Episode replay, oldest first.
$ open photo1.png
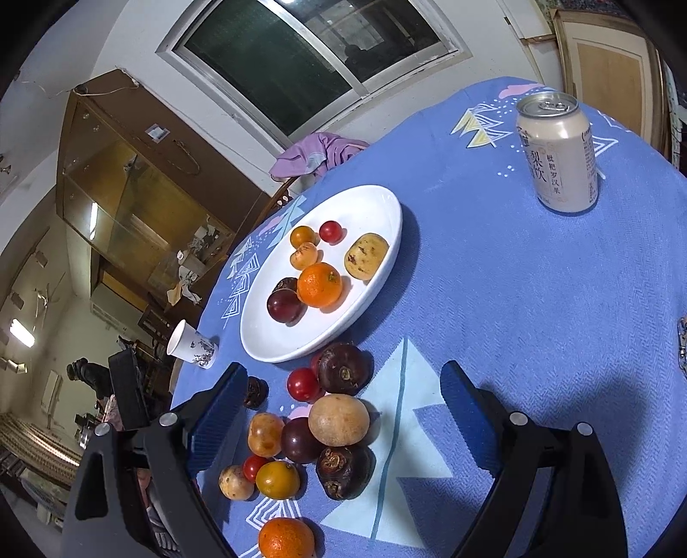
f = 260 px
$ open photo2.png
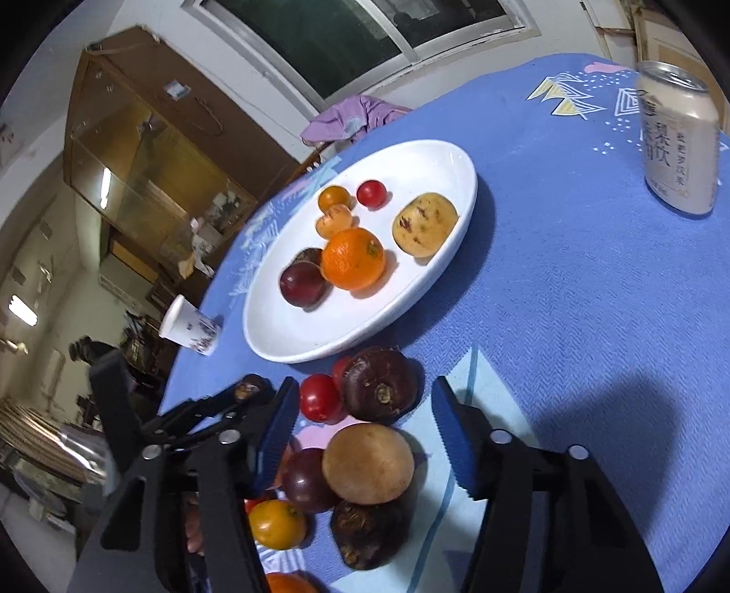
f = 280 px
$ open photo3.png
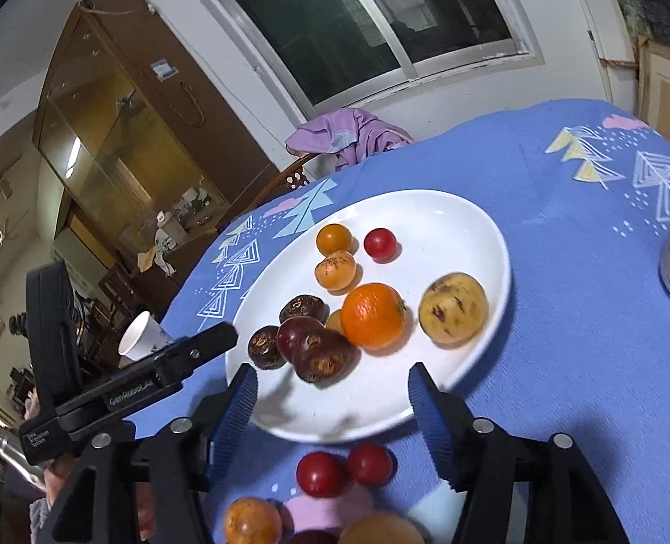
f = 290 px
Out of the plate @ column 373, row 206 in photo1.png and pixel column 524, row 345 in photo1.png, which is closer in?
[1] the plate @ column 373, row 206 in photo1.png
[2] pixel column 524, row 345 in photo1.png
[2]
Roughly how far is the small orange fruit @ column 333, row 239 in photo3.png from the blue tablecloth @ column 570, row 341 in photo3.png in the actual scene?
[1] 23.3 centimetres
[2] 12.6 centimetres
[1]
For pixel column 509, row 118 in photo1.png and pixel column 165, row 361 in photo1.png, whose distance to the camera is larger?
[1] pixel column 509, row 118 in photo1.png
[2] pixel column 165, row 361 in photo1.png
[2]
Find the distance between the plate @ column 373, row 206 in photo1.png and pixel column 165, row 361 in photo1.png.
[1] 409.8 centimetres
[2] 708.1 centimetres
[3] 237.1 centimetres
[3]
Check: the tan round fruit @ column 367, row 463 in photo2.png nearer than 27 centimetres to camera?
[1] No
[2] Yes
[2]
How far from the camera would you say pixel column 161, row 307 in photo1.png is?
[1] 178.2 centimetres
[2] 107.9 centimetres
[1]
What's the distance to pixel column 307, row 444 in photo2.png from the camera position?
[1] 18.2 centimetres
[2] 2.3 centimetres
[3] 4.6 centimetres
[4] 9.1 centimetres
[1]
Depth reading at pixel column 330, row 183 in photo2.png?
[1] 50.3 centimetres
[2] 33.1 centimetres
[2]
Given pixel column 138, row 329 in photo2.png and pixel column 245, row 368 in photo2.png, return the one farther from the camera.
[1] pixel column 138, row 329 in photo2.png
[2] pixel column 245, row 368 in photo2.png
[1]
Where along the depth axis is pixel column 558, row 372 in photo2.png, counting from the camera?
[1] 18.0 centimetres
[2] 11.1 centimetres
[2]
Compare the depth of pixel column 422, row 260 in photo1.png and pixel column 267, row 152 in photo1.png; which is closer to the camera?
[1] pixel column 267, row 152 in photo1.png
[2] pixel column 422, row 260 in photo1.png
[2]
